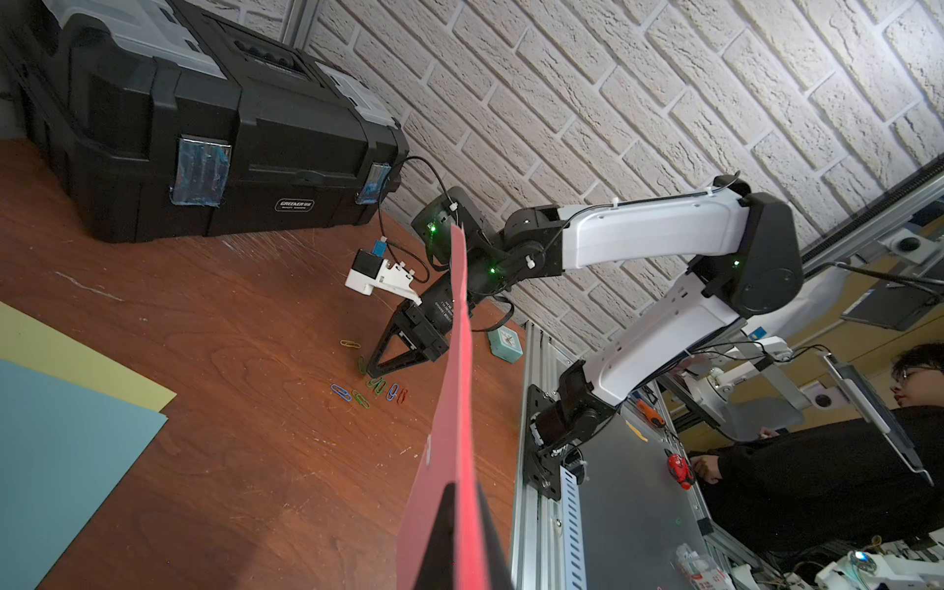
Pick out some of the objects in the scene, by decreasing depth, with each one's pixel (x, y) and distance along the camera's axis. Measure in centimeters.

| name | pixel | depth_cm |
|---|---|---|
| teal small box | [505, 344] | 63.4 |
| black plastic toolbox | [209, 125] | 31.8 |

